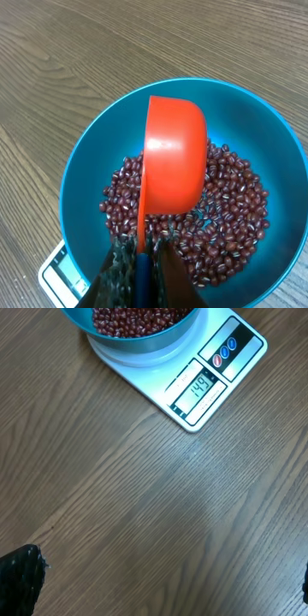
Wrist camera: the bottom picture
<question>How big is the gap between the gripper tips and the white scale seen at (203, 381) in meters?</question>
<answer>0.282 m</answer>
